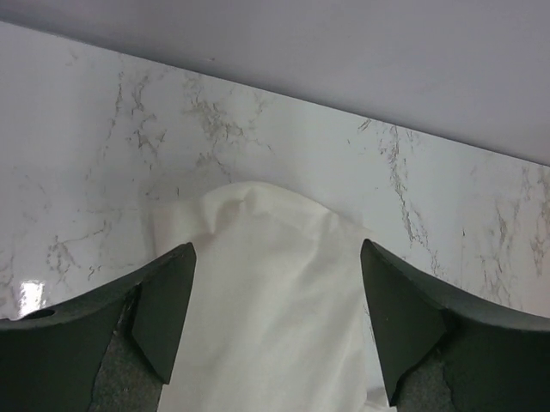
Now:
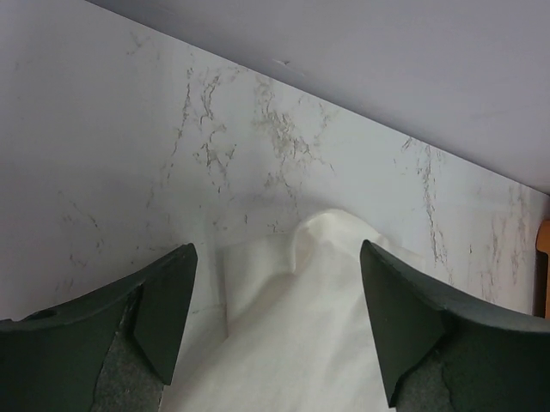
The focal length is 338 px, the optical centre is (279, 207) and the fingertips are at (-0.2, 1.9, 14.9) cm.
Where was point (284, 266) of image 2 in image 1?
[216, 231]
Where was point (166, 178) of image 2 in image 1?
[101, 157]
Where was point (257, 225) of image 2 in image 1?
[189, 196]
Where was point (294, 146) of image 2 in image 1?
[226, 130]
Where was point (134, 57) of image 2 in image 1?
[70, 67]
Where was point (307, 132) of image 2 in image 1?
[240, 118]
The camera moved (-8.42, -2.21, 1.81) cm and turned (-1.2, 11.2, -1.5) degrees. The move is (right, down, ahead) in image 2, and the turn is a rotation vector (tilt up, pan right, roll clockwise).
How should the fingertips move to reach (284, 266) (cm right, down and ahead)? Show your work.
In image 1: (216, 231)
Lens distortion: small
With the camera's turn undone = (216, 231) rotated by (1.2, -11.2, 1.5) degrees = (144, 222)
Parallax in x = 144 − 284 = -140 px
Pixels from centre = 144 − 279 = -135 px
Depth = (focal length × move right − pixels from centre × move ahead) ÷ parallax = (338 × (-8.42) − (-135) × 1.81) ÷ (-140) = (-2845.96 − (-244.35)) ÷ (-140) = -2601.61 ÷ (-140) = 18.6 cm
Right of the camera = (x − centre x) × depth ÷ focal length = (284 − 279) × 18.6 ÷ 338 = 0.3 cm
Down from the camera = (y − centre y) × depth ÷ focal length = (266 − 207) × 18.6 ÷ 338 = 3.2 cm
From the fingertips = (right, down, depth) − fingertips = (0.3, 3.2, 18.6) − (-0.2, 1.9, 14.9) = (0.5, 1.3, 3.7) cm
Would the fingertips close on that exact spot? no
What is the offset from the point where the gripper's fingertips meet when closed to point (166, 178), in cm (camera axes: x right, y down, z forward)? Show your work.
In image 1: (101, 157)
Lens distortion: small
With the camera's turn undone = (101, 157) rotated by (1.2, -11.2, 1.5) degrees = (6, 136)
Parallax in x = 6 − 166 = -160 px
Pixels from centre = 6 − 279 = -273 px
Depth = (focal length × move right − pixels from centre × move ahead) ÷ parallax = (338 × (-8.42) − (-273) × 1.81) ÷ (-160) = (-2845.96 − (-494.13)) ÷ (-160) = -2351.83 ÷ (-160) = 14.7 cm
Right of the camera = (x − centre x) × depth ÷ focal length = (166 − 279) × 14.7 ÷ 338 = -4.9 cm
Down from the camera = (y − centre y) × depth ÷ focal length = (178 − 207) × 14.7 ÷ 338 = -1.3 cm
From the fingertips = (right, down, depth) − fingertips = (-4.9, -1.3, 14.7) − (-0.2, 1.9, 14.9) = (-4.7, -3.2, -0.2) cm
Would the fingertips close on that exact spot? no
